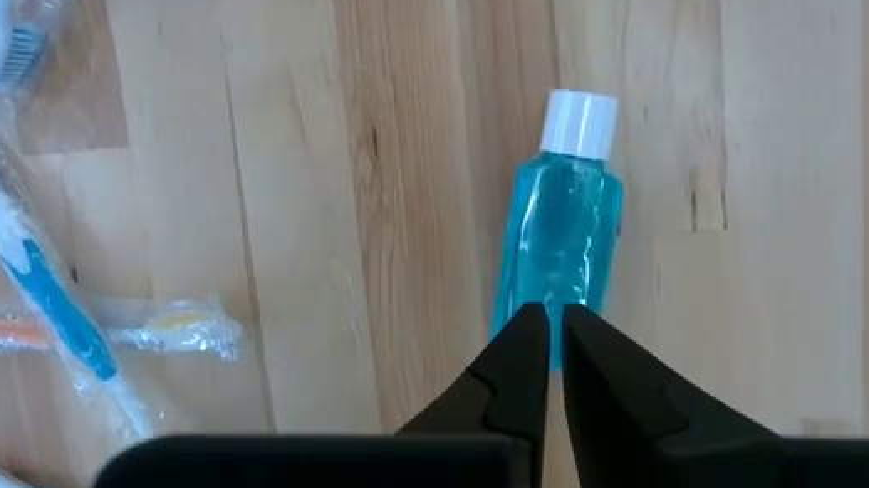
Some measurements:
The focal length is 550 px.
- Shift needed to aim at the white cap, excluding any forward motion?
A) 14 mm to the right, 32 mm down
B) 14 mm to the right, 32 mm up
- B
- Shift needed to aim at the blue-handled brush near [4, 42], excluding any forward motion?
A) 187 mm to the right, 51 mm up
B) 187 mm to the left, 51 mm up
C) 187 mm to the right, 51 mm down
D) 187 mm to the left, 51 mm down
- B
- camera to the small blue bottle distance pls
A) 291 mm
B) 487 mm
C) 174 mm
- C
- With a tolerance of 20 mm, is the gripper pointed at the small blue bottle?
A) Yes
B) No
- A
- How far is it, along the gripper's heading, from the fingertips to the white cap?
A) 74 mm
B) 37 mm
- A
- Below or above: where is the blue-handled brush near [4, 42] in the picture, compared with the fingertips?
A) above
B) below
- A
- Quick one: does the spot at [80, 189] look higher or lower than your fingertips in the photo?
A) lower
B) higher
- B
